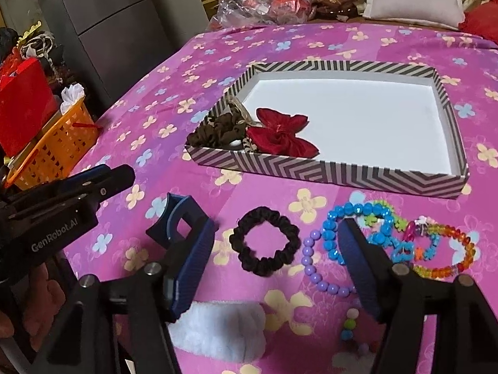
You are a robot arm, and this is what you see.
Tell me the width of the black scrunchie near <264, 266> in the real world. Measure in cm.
Probably around 5.8 centimetres.

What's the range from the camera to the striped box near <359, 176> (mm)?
The camera is 217 millimetres from the striped box near <359, 176>.

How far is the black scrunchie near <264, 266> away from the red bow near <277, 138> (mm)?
Looks like 143 millimetres.

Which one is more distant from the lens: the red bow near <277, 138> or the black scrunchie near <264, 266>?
The red bow, it's more distant.

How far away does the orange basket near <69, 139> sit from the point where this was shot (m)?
I'd estimate 0.424 metres.

